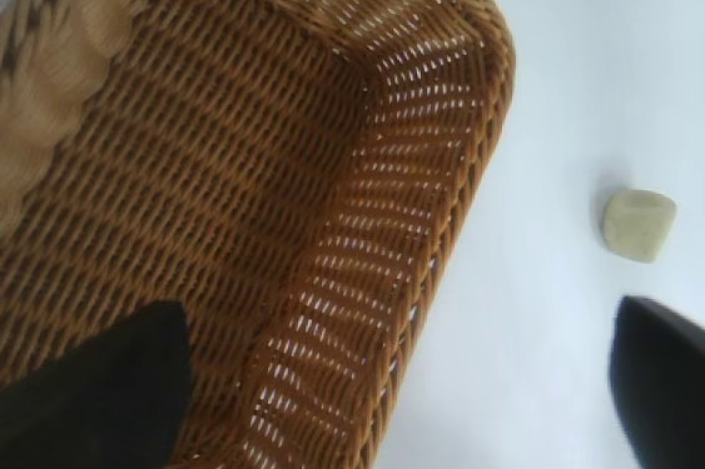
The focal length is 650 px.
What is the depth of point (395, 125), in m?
0.355
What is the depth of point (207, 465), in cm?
30.4
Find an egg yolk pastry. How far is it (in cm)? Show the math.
Pixel: (639, 225)
Opposite edges: (622, 255), (650, 191)
Size in the image = sqrt((650 - 622)**2 + (255 - 191)**2) = 70 px
Real size ~ 5.7 cm
Depth = focal length * real size / size in the image = 650 * 5.7 / 70 = 52.9 cm
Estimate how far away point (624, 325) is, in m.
0.119
